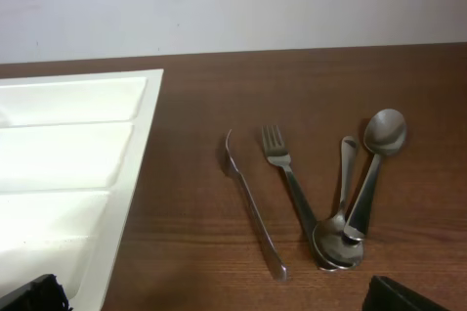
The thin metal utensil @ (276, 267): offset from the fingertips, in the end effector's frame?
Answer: Go 5.5 cm to the right, 11.4 cm down and 14.3 cm forward.
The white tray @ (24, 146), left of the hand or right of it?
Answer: Left for the white tray.
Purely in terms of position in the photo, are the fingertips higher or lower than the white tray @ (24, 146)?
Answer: The fingertips are lower in the photo.
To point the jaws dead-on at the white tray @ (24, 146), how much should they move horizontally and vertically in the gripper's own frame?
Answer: In the gripper's frame, pointing the fingers straight at the white tray @ (24, 146) calls for a shift of 21.8 cm to the left and 5.0 cm down.
